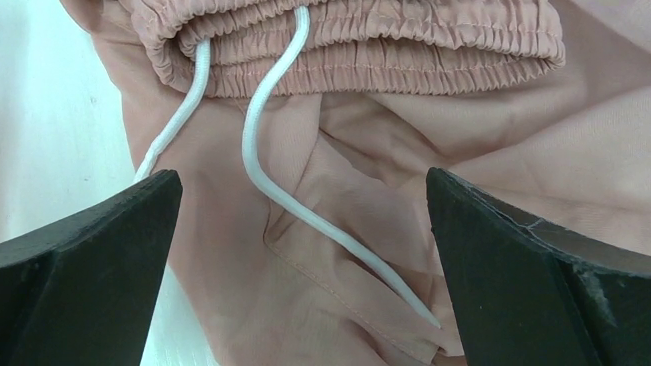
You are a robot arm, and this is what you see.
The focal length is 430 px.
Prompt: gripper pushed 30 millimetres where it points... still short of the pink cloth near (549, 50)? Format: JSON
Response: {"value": true}

